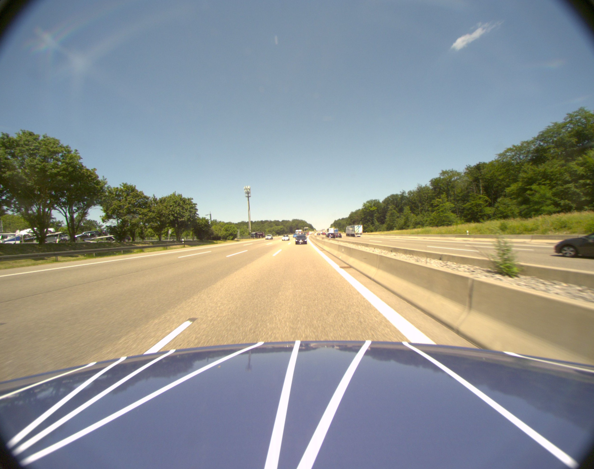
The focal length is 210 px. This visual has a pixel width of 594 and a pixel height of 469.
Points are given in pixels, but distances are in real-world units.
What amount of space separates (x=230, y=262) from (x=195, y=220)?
1668 inches

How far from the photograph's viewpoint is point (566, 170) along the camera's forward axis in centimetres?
3223

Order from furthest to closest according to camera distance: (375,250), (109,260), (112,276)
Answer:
(109,260)
(375,250)
(112,276)

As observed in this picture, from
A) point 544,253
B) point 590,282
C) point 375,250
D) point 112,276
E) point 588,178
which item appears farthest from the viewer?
point 588,178

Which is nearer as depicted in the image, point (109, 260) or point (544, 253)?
point (544, 253)

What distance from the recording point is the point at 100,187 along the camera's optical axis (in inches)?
1003

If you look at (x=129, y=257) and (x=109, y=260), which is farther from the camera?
(x=129, y=257)

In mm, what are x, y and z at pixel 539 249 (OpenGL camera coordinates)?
(18554, -964, -16012)

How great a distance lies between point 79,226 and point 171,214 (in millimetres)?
14817

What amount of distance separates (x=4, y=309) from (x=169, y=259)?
10455mm

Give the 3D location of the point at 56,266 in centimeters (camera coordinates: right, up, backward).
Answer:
(-1506, -186, -1301)

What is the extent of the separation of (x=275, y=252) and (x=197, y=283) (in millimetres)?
12075

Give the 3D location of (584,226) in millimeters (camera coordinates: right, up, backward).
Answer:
(29191, 1036, -21292)

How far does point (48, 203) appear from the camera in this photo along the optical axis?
20.7m

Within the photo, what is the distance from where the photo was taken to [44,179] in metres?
20.1

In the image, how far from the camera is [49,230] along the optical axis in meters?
21.0

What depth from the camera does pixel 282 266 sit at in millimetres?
11094

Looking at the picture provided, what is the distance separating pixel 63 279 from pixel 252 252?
1287 cm

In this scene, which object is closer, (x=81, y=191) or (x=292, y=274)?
(x=292, y=274)

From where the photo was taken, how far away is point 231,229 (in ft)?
231

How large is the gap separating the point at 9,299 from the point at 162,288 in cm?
396

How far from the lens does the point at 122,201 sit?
31.6m

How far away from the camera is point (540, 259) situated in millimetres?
11059
